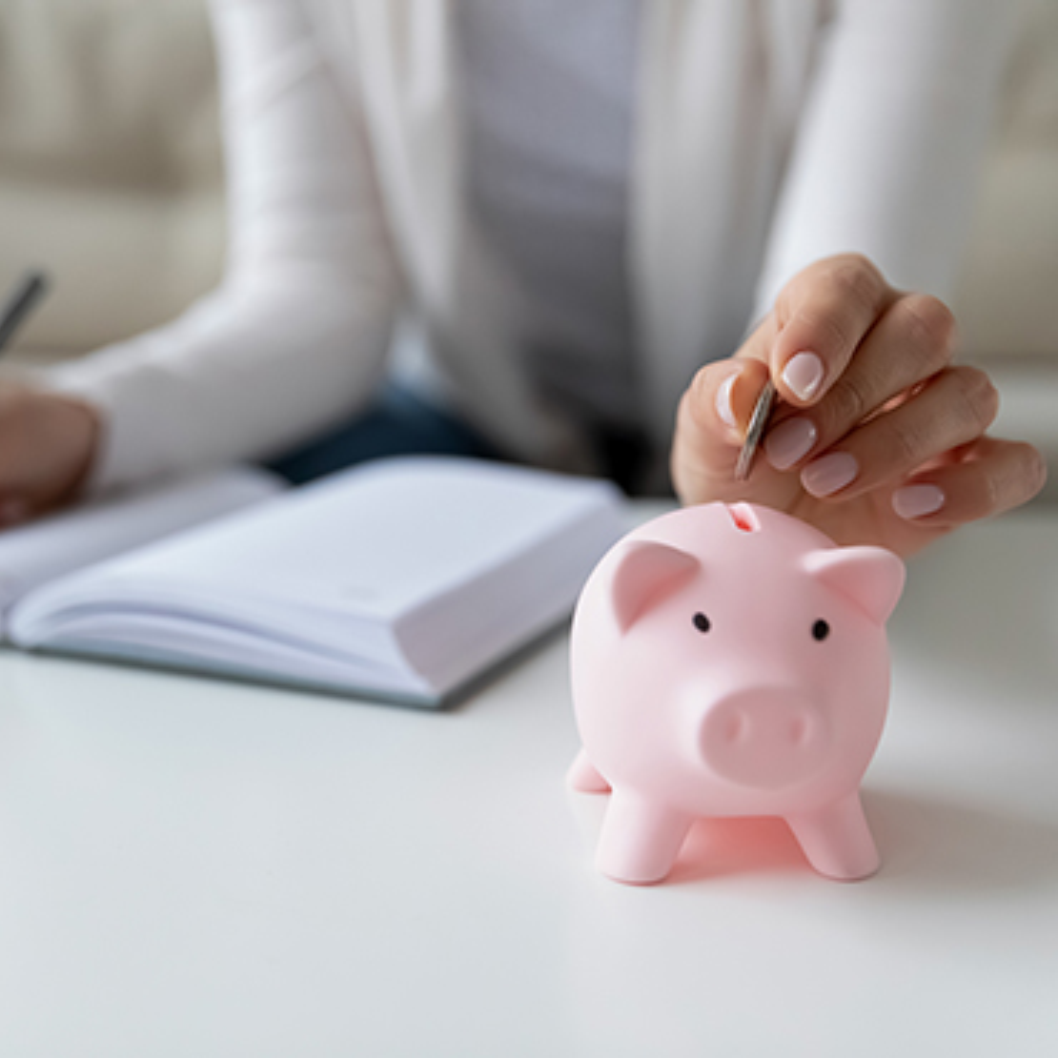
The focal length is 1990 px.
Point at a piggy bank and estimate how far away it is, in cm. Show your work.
Location: (733, 684)
Edges: (661, 879), (773, 513)
Size in pixels = √((773 − 661)² + (879 − 513)²) = 383 px
Actual size ≈ 8.1 cm
Distance from the camera = focal length × actual size / size in pixels = 1990 × 8.1 / 383 = 42.1 cm
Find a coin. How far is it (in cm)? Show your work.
Location: (756, 430)
Edges: (739, 478), (770, 384)
Size in pixels = √((770 − 739)² + (478 − 384)²) = 99 px
Actual size ≈ 2.2 cm
Distance from the camera = focal length × actual size / size in pixels = 1990 × 2.2 / 99 = 44.2 cm
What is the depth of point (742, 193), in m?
0.81
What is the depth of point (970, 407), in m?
0.47
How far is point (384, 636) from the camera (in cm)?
53.3
